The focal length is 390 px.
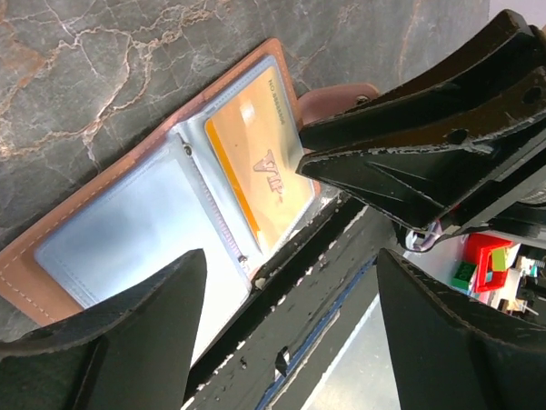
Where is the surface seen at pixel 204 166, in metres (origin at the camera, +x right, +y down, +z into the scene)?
(-0.029, -0.016, 0.173)

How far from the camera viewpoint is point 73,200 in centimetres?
13.6

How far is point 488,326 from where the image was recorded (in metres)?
0.075

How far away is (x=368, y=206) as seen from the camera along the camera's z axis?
0.342 m

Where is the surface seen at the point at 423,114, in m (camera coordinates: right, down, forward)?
(0.079, -0.048, 0.202)

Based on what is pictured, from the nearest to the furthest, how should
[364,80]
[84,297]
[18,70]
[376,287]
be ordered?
[18,70] < [84,297] < [364,80] < [376,287]

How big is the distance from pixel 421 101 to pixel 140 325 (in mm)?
172

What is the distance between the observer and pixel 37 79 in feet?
0.402

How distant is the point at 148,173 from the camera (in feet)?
0.496

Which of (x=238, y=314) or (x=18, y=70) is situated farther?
(x=238, y=314)

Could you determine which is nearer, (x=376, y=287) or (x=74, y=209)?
(x=74, y=209)

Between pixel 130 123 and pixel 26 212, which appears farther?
pixel 130 123

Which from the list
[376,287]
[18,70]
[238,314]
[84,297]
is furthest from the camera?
[376,287]

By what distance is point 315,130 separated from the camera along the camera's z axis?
8.58 inches

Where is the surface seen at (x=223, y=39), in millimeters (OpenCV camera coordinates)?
(-22, -73, 176)

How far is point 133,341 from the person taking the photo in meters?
0.083

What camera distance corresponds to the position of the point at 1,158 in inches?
4.70

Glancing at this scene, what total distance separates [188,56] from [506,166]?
0.493 ft

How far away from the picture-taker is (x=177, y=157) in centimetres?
16.0

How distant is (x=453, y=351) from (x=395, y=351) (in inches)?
1.85

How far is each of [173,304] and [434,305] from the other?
0.068m

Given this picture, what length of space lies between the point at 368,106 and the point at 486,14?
0.479 meters

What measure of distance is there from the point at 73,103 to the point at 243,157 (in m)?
0.078
